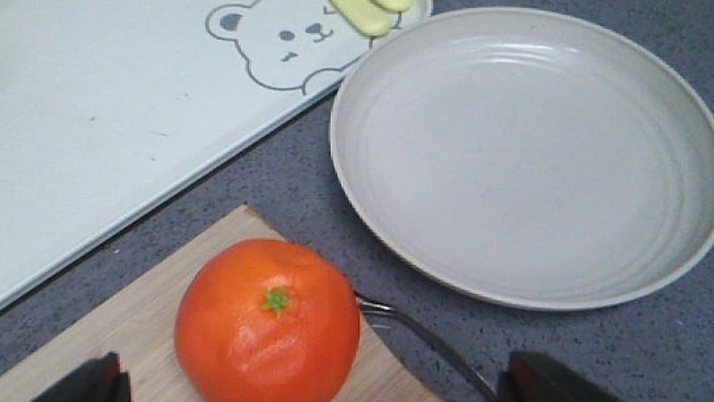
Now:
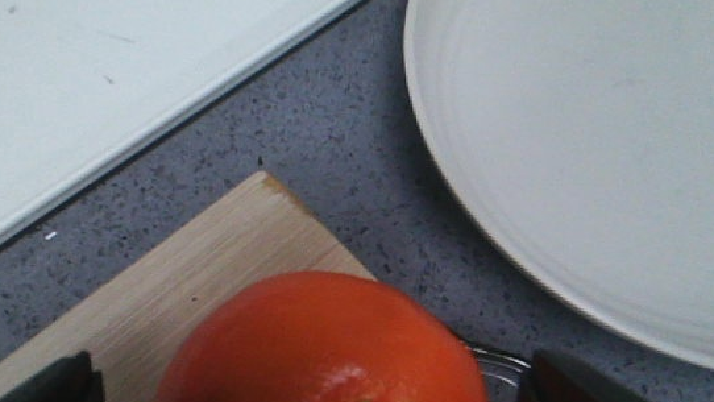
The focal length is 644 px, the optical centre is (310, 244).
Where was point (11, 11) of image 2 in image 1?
[91, 120]
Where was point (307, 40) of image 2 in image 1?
[276, 131]
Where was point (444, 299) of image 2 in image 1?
[358, 281]
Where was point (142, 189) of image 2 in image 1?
[171, 222]
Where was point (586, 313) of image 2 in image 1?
[432, 275]
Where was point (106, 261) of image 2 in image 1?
[148, 264]
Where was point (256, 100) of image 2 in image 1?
[243, 168]
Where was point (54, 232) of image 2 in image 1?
[117, 249]
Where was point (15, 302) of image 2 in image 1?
[93, 288]
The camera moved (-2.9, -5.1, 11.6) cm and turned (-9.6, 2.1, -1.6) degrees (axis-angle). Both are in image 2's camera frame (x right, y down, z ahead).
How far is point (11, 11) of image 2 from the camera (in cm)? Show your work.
Match in image 1: (91, 120)
Lens distortion: small
With the camera's turn undone = (91, 120) rotated by (9.6, -2.1, 1.6) degrees = (58, -6)
Disparity in x = 58 - 11 = 47 px
Pixels from centre = 58 - 310 = -252 px
Depth = (focal length * move right - pixels from centre * move ahead) / disparity = (644 * (-2.9) - (-252) * 11.6) / 47 = (-1867.6 - (-2923.2)) / 47 = 1055.6 / 47 = 22.5 cm
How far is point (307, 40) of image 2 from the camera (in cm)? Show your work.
Match in image 1: (276, 131)
Lens distortion: small
With the camera's turn undone = (276, 131) rotated by (9.6, -2.1, 1.6) degrees = (255, 14)
Disparity in x = 255 - 307 = -52 px
Pixels from centre = 255 - 310 = -55 px
Depth = (focal length * move right - pixels from centre * move ahead) / disparity = (644 * (-2.9) - (-55) * 11.6) / (-52) = (-1867.6 - (-638)) / (-52) = -1229.6 / (-52) = 23.6 cm
